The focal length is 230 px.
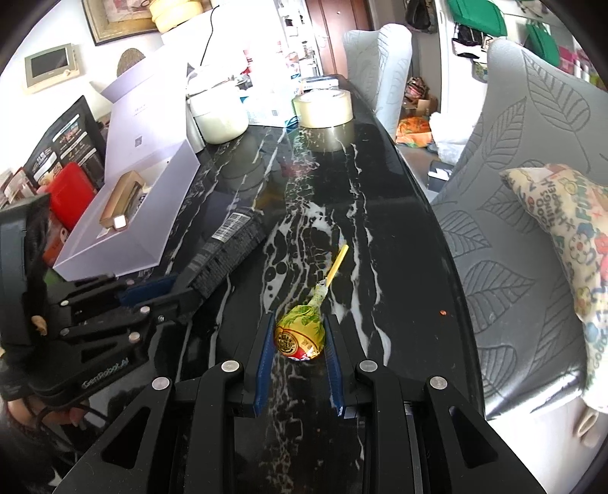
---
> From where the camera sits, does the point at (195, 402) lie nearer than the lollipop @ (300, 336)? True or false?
true
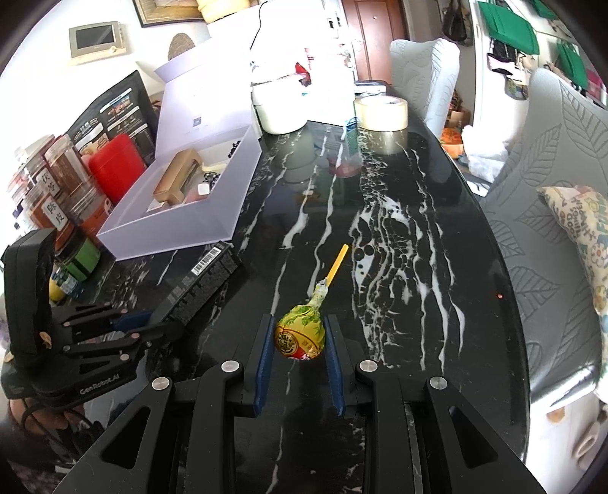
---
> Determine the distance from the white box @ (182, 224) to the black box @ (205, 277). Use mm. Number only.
80
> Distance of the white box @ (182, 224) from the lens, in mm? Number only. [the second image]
234
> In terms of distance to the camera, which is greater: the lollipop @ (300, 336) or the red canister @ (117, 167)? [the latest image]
red canister
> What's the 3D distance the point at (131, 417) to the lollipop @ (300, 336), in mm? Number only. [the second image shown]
80
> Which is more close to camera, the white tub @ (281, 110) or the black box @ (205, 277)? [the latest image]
black box
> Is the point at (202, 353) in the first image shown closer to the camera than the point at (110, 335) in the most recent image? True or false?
true
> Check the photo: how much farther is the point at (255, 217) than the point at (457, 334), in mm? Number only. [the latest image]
131
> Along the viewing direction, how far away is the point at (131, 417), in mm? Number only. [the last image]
43
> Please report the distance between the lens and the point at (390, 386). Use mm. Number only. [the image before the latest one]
63
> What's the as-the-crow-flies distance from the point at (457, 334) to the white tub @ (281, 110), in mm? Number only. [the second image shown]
443
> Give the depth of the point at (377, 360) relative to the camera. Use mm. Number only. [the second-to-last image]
130
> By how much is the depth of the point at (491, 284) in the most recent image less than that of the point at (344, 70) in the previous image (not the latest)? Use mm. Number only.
2569
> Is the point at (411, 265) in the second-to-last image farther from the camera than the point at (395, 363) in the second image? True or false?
true
